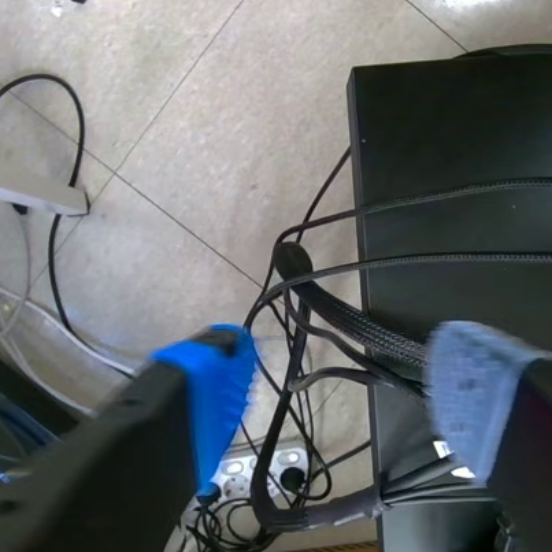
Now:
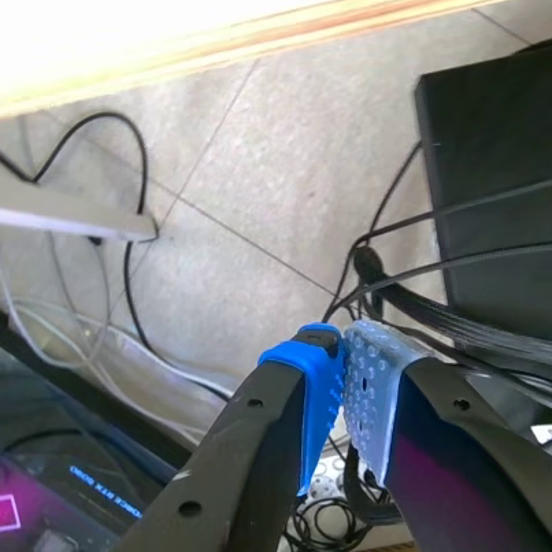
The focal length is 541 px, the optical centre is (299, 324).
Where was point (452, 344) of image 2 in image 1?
[363, 350]
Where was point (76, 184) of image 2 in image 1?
[4, 147]
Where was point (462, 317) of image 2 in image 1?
[372, 322]
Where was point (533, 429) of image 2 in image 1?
[435, 445]
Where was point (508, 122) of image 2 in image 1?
[437, 127]
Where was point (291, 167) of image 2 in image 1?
[235, 157]
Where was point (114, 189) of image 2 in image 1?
[46, 157]
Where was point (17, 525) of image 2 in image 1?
out of view
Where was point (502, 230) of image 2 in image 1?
[420, 237]
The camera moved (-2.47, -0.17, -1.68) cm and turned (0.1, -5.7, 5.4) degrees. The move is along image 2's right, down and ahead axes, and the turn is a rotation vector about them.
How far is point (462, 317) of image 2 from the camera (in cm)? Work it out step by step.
Match in image 1: (372, 322)
Lens distortion: small
With the camera's turn undone = (372, 322) rotated by (-0.1, 5.7, -5.4) degrees = (427, 313)
Parallax in x = 427 - 462 = -35 px
Pixels from centre = 427 - 299 = 128 px
Depth = (focal length × move right - pixels from centre × move ahead) / parallax = (541 × (-2.47) - 128 × (-1.68)) / (-35) = (-1336.27 - (-215.04)) / (-35) = -1121.23 / (-35) = 32.0 cm
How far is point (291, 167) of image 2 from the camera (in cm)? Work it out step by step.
Match in image 1: (235, 157)
Lens distortion: small
With the camera's turn undone = (235, 157) rotated by (-0.1, 5.7, -5.4) degrees = (274, 164)
Parallax in x = 274 - 291 = -17 px
Pixels from centre = 274 - 299 = -25 px
Depth = (focal length × move right - pixels from centre × move ahead) / parallax = (541 × (-2.47) - (-25) × (-1.68)) / (-17) = (-1336.27 - 42) / (-17) = -1378.27 / (-17) = 81.1 cm
